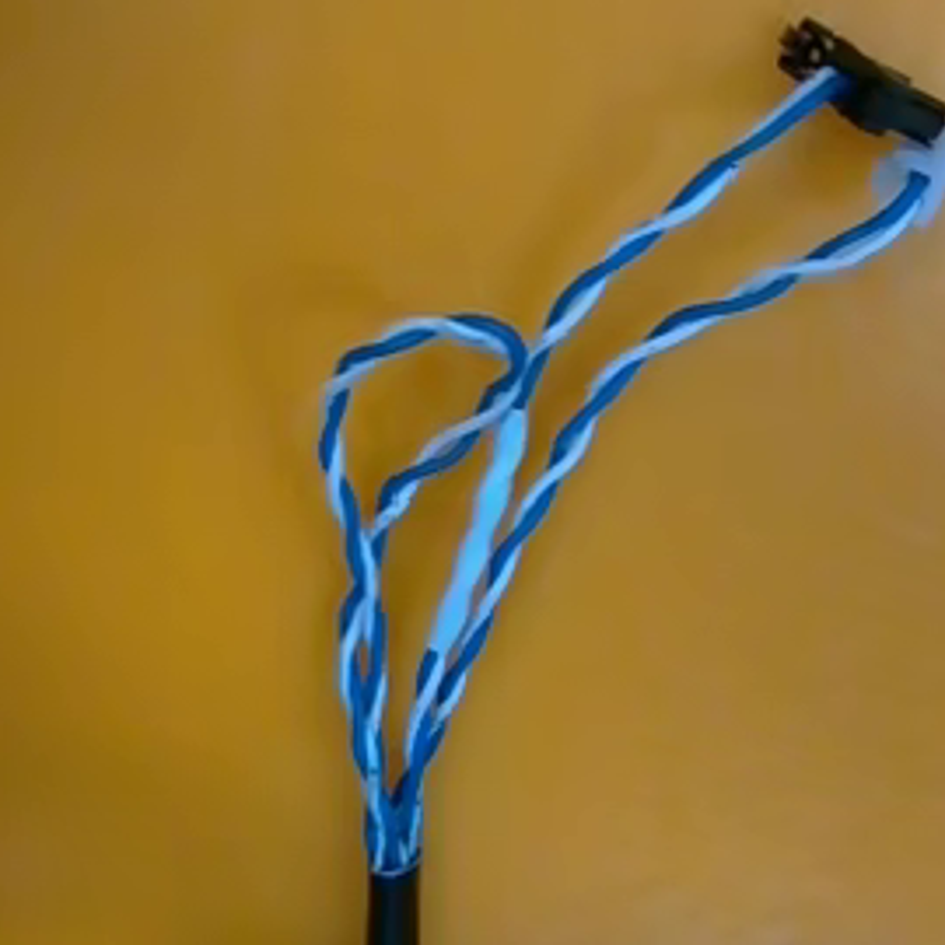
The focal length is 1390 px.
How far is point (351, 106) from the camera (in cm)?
11.7
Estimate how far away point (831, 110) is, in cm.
11.5
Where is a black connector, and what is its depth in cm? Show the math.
Location: (880, 99)
Edges: (785, 36), (936, 137)
Size in the image = sqrt((936 - 785)**2 + (137 - 36)**2) = 182 px
True size ~ 1.4 cm
Distance = focal length * true size / size in the image = 1390 * 1.4 / 182 = 10.7 cm
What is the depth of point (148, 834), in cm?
13.9
